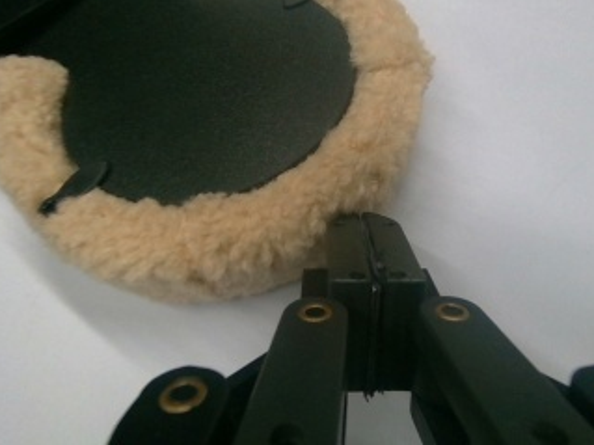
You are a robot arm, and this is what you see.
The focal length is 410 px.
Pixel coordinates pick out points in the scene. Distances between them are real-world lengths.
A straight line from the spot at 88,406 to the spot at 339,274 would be eighty-five millimetres long.
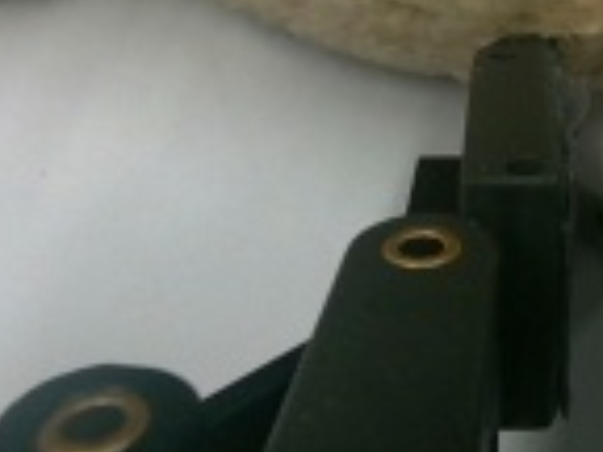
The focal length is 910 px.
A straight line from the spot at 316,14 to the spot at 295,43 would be twenty-one millimetres long.
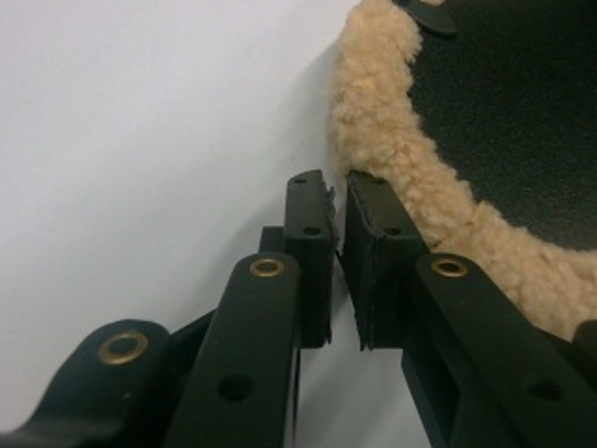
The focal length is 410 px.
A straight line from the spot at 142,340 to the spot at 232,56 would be one hundred eleven millimetres long.
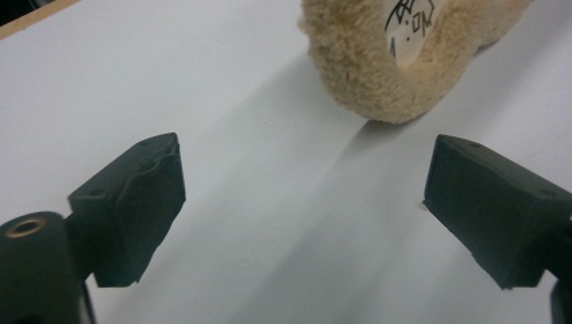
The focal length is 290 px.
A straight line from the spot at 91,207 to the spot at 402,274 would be one hundred seventeen millimetres long.
